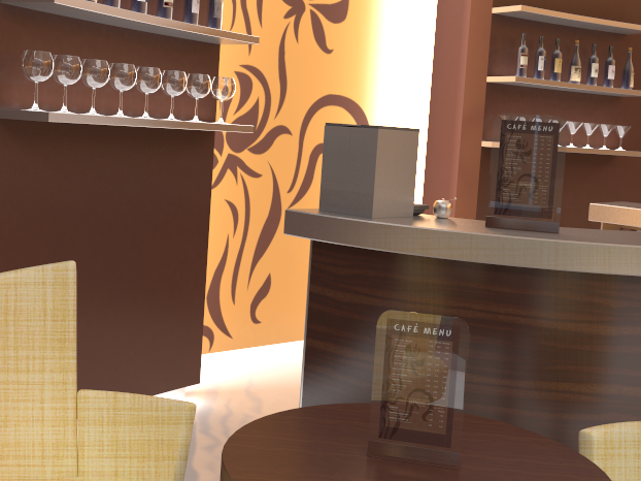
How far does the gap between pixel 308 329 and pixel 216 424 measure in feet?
3.50

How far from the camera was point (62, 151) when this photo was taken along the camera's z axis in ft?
12.1

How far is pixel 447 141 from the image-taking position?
283 inches

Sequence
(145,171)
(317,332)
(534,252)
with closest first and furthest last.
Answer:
(534,252)
(317,332)
(145,171)

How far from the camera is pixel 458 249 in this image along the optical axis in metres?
3.12

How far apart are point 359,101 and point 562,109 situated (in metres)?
1.42

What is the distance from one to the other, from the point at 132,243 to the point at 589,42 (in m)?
3.84

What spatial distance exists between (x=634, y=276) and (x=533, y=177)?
0.48m

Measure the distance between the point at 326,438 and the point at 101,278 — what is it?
2.04 m

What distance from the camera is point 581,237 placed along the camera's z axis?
3176 mm

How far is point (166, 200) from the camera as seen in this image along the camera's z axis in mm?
4283

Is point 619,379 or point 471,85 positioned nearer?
point 619,379

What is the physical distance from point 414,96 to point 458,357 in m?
4.77

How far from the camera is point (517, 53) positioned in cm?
591

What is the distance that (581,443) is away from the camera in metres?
2.43

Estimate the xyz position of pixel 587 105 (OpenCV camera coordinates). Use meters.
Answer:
(1.89, -0.95, 6.49)

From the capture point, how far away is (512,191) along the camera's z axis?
3303 mm

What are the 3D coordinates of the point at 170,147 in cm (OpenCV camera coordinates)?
(-70, -44, 426)

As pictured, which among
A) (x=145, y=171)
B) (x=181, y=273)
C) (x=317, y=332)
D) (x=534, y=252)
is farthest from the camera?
(x=181, y=273)

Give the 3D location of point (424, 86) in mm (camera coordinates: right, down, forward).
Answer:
(761, -1134, 6690)

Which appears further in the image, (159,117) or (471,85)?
(471,85)

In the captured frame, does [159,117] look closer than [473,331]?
No

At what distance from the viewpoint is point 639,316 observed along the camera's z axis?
3.13m
